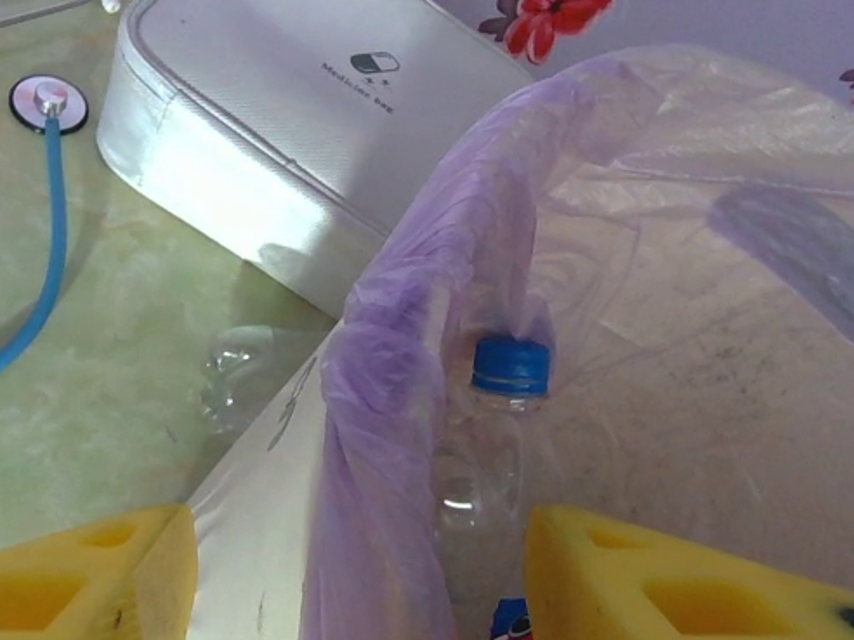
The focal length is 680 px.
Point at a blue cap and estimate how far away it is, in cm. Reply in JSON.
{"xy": [511, 368], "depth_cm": 27.1}
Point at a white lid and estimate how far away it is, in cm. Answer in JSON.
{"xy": [283, 26], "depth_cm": 41.8}
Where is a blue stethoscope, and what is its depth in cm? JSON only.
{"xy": [47, 104], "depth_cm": 41.6}
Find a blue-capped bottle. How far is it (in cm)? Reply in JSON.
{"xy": [479, 457], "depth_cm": 29.3}
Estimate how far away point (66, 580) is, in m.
0.07
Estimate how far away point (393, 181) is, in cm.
39.9
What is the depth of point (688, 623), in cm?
7.1
